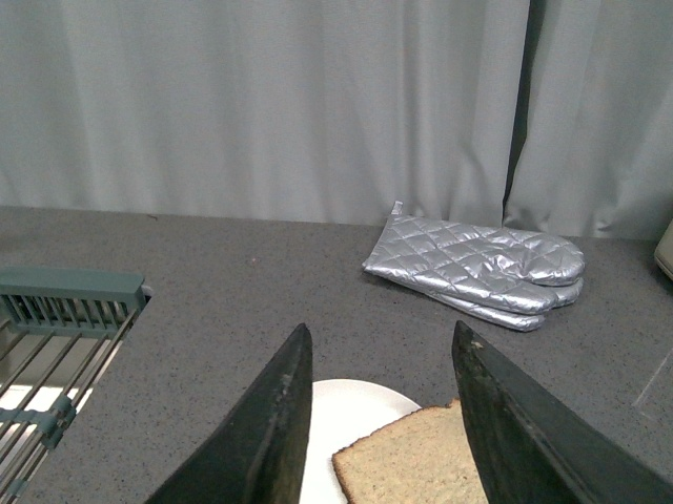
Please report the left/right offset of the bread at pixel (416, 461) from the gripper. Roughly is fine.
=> Roughly 5 cm to the right for the bread at pixel (416, 461).
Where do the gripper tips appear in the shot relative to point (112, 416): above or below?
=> The gripper tips appear above point (112, 416) in the shot.
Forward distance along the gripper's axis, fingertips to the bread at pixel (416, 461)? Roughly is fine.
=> 12 cm from the fingertips.
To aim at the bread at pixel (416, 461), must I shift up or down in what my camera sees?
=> Shift down.
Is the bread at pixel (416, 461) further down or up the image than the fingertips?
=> In the image, the bread at pixel (416, 461) appears further down.
